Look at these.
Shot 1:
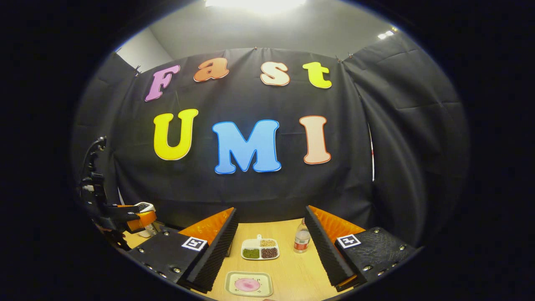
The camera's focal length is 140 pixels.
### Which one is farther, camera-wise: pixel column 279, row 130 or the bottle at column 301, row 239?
Pixel column 279, row 130

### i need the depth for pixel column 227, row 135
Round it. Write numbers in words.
Sixty-three centimetres

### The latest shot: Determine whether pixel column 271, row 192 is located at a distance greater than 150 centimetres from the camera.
No

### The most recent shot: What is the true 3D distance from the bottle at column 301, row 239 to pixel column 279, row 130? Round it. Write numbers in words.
Fifty-seven centimetres

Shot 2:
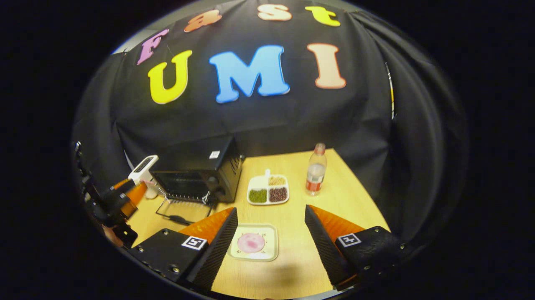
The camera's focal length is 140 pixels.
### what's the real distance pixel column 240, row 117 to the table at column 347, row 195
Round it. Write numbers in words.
Fifty-nine centimetres

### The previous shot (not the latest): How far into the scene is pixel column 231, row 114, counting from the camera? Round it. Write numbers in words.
Sixty-three centimetres

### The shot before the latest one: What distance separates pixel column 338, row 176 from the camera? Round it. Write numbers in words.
Seventy-one centimetres

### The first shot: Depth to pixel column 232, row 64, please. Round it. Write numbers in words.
Sixty-four centimetres

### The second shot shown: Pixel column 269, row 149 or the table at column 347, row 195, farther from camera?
Pixel column 269, row 149

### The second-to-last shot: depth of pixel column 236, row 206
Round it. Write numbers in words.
Sixty-five centimetres

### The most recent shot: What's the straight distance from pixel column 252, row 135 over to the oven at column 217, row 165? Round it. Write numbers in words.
Thirty centimetres

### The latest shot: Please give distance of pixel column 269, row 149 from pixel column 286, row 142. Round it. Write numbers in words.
Ten centimetres

